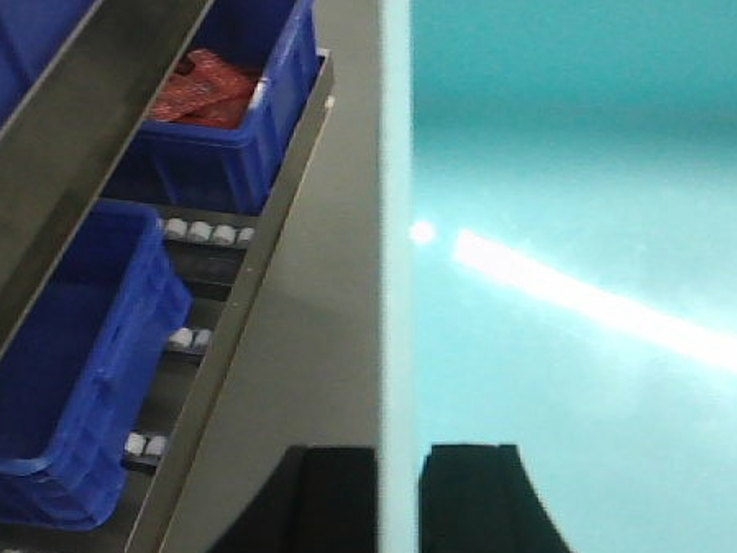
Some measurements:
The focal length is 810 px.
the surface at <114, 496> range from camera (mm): 927
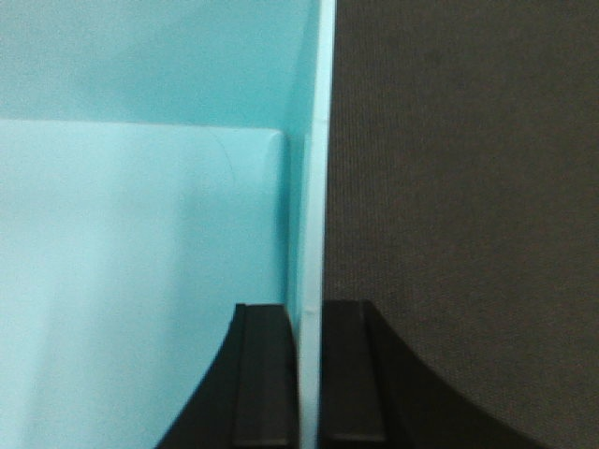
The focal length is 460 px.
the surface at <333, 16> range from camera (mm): 131
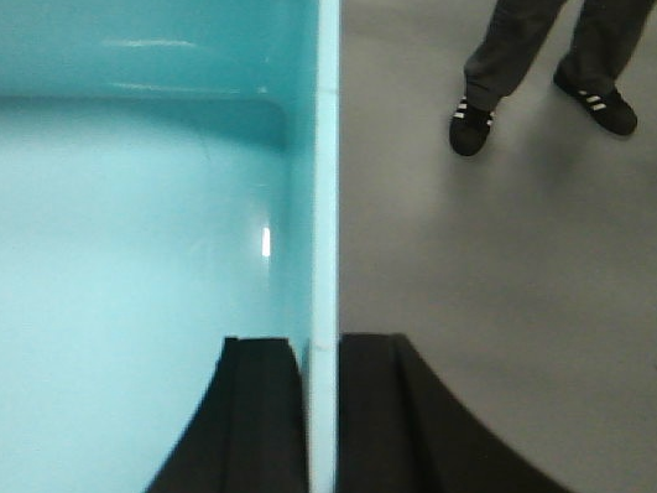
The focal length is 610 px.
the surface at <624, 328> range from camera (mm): 1395
